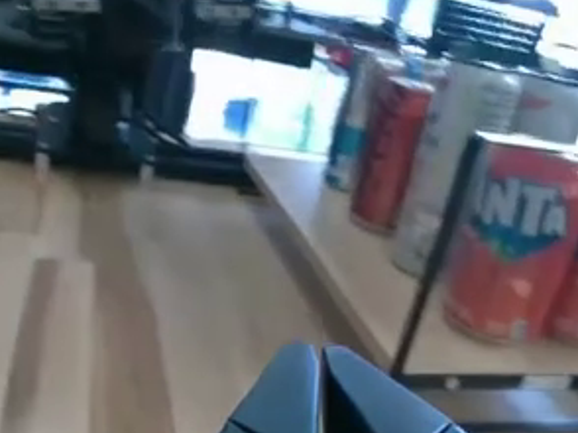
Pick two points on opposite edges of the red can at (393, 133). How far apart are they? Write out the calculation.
Actual size ≈ 12.3 cm
Edge pixels: (368, 226), (408, 80)
Size in the image = √((408 − 368)² + (226 − 80)²) = 151 px
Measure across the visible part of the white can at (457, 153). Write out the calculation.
Actual size ≈ 15.2 cm
Edge pixels: (418, 272), (488, 62)
Size in the image = √((488 − 418)² + (272 − 62)²) = 221 px
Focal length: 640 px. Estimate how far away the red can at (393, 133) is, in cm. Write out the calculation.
Distance from the camera = focal length × actual size / size in the image = 640 × 12.3 / 151 = 52.1 cm
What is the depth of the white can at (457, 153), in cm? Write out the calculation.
Distance from the camera = focal length × actual size / size in the image = 640 × 15.2 / 221 = 44.0 cm
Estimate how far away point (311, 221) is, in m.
0.544
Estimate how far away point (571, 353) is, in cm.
40.6
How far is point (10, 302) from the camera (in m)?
0.420
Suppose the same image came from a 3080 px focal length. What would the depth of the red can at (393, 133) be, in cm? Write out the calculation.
Distance from the camera = focal length × actual size / size in the image = 3080 × 12.3 / 151 = 250.9 cm
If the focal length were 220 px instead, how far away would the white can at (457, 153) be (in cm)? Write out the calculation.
Distance from the camera = focal length × actual size / size in the image = 220 × 15.2 / 221 = 15.1 cm
